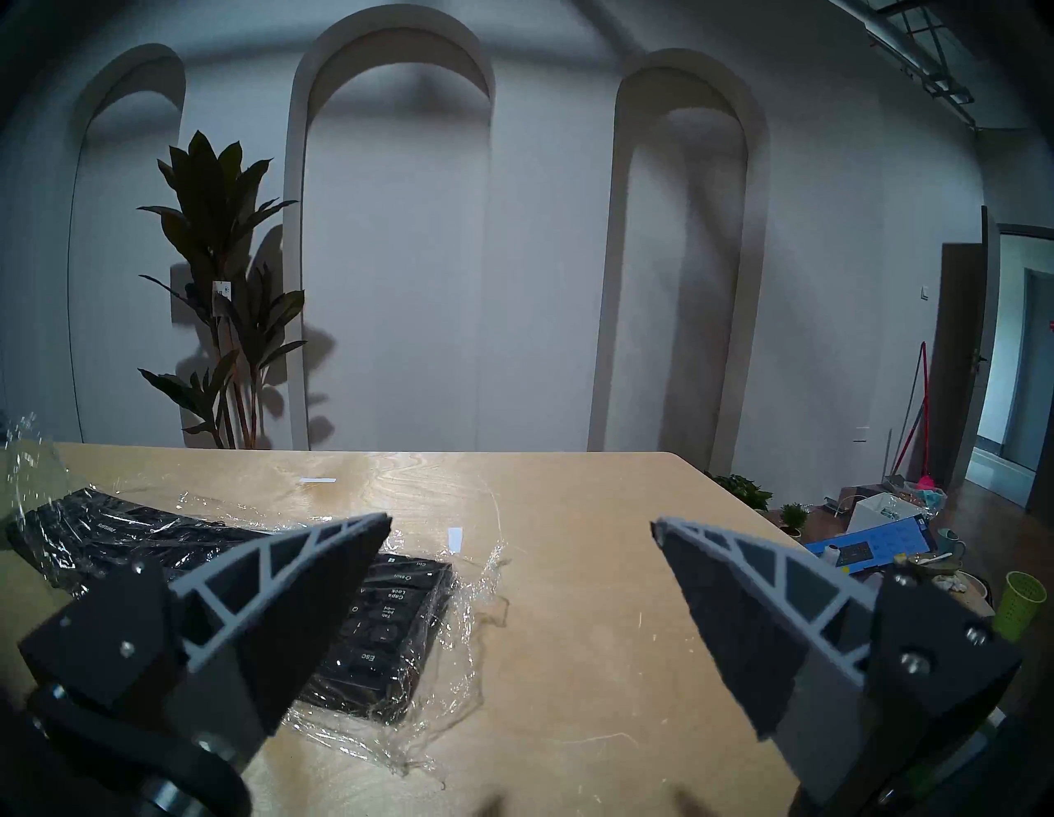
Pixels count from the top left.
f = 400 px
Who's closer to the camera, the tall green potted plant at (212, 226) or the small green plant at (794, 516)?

the tall green potted plant

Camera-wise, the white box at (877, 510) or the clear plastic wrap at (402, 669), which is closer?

the clear plastic wrap

